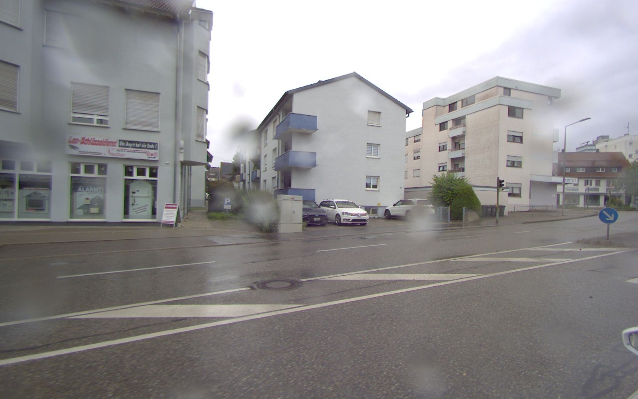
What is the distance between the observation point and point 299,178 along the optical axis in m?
25.3

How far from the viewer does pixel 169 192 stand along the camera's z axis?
49.9 feet

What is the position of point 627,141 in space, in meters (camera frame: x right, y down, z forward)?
(71.71, -13.53, 76.65)

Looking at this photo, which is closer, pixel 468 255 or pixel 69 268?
pixel 468 255

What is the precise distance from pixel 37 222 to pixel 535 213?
34617 mm

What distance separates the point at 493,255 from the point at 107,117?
15.8m

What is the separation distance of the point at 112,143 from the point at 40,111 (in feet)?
9.32

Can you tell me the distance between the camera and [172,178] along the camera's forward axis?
49.5ft

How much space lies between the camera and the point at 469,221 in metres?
24.1

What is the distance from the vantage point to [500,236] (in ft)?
42.5

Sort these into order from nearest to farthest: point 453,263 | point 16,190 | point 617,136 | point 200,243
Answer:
point 453,263 < point 200,243 < point 16,190 < point 617,136

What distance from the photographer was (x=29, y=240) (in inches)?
392

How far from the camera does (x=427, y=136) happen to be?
48.6 meters

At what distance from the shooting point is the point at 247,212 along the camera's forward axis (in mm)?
20397

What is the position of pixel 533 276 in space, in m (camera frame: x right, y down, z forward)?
(4.27, 1.45, 6.60)

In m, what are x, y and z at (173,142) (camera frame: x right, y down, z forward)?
(-6.80, -2.65, 15.07)

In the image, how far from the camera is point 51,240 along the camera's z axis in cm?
1007

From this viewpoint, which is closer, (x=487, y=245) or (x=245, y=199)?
(x=487, y=245)

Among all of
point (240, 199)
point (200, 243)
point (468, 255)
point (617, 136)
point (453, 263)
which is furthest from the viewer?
point (617, 136)

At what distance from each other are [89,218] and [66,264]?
204 cm

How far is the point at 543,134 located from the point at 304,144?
34725 mm

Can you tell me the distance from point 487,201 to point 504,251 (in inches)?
822

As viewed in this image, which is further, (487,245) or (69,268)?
(69,268)
